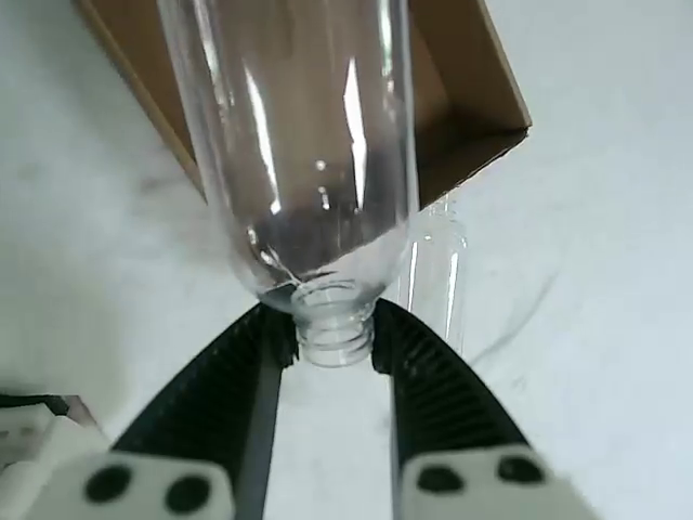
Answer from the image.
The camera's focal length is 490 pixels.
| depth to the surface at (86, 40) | 22.7 centimetres |
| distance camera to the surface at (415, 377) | 10.2 centimetres |
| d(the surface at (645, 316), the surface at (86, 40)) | 39.4 centimetres |
